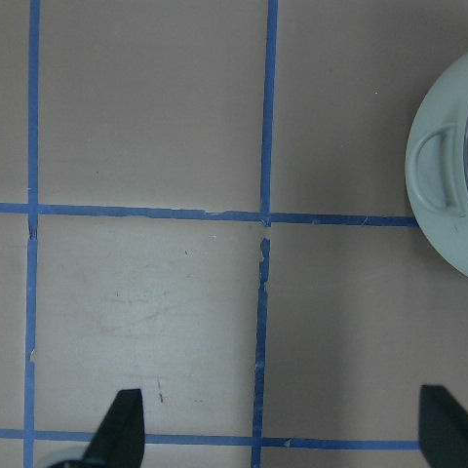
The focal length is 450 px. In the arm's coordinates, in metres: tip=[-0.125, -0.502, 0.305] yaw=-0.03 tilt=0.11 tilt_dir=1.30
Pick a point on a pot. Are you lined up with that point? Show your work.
Pot: at (445, 225)
Spot straight below the gripper: (249, 289)
Gap right in the image ≈ 0.163 m
Gap up in the image ≈ 0.062 m
Image right, in the arm's axes = (cos(yaw), sin(yaw)) = (cos(-0.03), sin(-0.03)) = (1.000, -0.030)
Image up, in the arm's axes = (-sin(yaw), cos(yaw)) = (0.030, 1.000)
Move = gap right * image right + gap up * image up = 0.163 * (1.000, -0.030) + 0.062 * (0.030, 1.000) = (0.165, 0.057) m
New position = tip + move = (-0.125, -0.502) + (0.165, 0.057) = (0.040, -0.445) m
Length of the move = sqrt(0.165^2 + 0.057^2) = 0.175 m
Lined up (within 0.02 m)? 0.175 >= 0.02, so no
